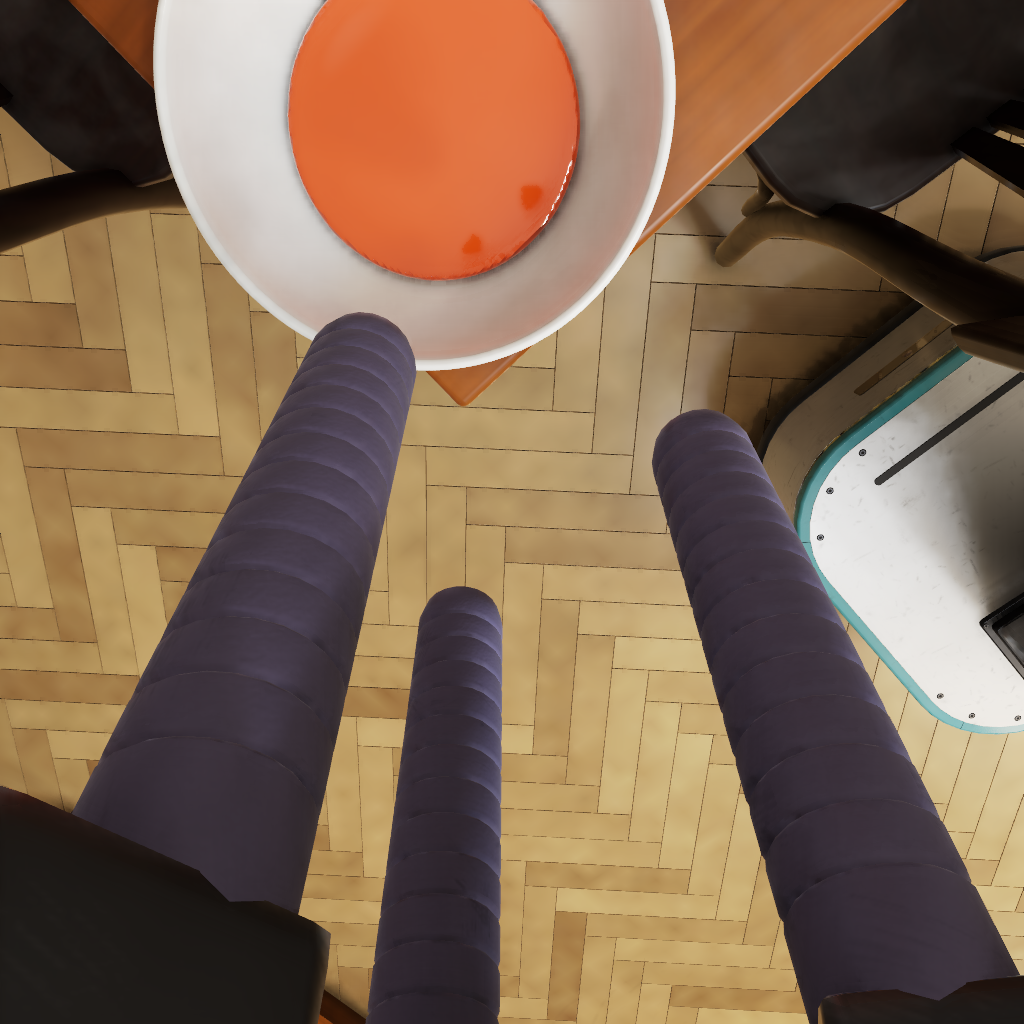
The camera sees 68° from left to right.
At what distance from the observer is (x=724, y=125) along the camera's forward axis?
27.7 centimetres

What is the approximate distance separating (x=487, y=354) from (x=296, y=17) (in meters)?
0.13

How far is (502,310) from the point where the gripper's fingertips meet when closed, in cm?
13.8

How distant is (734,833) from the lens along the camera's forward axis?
1.39 m

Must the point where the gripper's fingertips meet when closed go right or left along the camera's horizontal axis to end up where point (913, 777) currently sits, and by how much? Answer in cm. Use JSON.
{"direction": "right", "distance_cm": 3.8}

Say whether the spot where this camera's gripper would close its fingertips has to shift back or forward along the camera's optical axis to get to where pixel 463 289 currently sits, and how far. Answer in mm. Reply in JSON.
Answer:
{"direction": "forward", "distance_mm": 135}

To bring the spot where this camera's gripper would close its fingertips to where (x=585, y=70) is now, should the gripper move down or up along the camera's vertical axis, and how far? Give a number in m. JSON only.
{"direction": "up", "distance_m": 0.137}

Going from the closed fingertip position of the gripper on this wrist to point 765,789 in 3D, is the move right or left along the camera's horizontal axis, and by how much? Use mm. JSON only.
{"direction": "right", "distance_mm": 26}

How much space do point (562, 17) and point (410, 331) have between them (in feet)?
0.36

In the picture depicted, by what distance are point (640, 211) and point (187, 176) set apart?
136mm

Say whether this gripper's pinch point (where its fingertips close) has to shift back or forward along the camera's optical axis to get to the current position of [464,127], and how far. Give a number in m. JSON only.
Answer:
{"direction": "forward", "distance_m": 0.116}

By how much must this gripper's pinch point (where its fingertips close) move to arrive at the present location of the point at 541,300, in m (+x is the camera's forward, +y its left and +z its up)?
(0.115, -0.011, 0.064)

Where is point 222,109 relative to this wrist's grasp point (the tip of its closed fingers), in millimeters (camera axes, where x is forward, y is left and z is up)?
(100, 92, 121)

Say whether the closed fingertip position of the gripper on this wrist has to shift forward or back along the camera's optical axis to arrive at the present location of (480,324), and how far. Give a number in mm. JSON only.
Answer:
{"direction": "forward", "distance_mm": 122}

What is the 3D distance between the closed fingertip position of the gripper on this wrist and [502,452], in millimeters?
993

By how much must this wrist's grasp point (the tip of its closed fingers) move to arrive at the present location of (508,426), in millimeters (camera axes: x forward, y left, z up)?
(974, 5, 118)

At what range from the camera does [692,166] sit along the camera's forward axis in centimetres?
28.2

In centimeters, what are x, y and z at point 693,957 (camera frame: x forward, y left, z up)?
(150.4, -36.1, -88.7)

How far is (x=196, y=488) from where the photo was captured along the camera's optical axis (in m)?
1.17

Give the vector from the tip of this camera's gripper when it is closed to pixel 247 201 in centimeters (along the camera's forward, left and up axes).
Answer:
(11.0, 8.7, 9.5)
